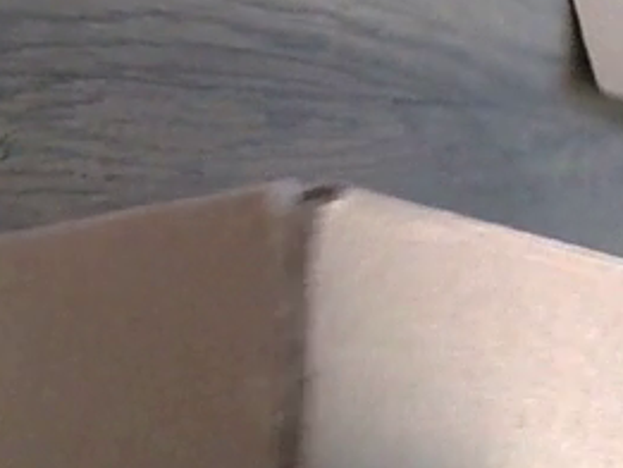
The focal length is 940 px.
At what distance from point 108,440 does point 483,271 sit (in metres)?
0.042

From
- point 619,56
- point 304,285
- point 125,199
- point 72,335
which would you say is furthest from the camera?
point 619,56

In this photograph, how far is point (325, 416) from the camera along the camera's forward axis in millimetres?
79

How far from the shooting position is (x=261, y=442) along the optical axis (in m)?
0.078

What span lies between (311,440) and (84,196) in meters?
0.213

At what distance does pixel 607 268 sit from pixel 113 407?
0.060 meters

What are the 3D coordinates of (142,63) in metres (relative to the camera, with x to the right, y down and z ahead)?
(-0.055, -0.054, 0.299)

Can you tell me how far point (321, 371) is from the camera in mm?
79

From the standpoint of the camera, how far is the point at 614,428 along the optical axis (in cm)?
11.1

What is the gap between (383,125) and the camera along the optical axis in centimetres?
38.1

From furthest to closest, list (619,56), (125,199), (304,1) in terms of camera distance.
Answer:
(619,56) > (304,1) > (125,199)

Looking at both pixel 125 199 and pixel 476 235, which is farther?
pixel 125 199

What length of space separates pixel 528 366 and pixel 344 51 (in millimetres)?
283

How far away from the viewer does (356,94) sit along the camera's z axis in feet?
1.219

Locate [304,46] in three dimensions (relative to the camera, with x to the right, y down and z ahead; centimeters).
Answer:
(-0.4, -6.9, 35.4)

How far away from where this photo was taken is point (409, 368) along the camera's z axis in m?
0.087

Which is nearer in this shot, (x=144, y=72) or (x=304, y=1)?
(x=144, y=72)

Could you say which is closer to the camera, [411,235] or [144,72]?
[411,235]

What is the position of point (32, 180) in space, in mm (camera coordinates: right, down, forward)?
(-81, -16, 265)

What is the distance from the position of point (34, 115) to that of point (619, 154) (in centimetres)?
34.8

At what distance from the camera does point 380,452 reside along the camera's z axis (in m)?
0.083

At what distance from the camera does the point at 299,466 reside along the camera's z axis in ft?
0.252

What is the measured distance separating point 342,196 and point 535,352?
3.2 cm
